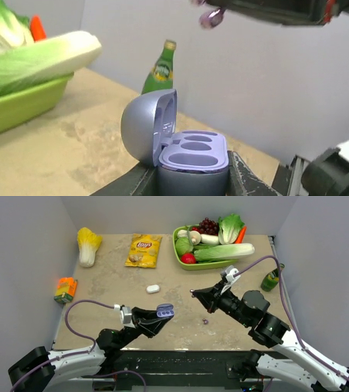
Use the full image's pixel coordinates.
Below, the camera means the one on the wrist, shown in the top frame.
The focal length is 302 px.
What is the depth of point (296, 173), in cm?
71.0
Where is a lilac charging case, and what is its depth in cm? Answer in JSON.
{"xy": [190, 182], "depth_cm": 10.6}
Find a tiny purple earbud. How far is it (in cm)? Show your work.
Pixel: (209, 18)
Edges: (199, 23), (223, 15)
Size in pixels = sqrt((223 - 199)^2 + (23 - 15)^2) = 25 px
Actual size: about 1.8 cm
Depth = focal length * actual size / size in pixels = 302 * 1.8 / 25 = 21.7 cm
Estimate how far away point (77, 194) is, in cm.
43.3
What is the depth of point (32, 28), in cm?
63.6
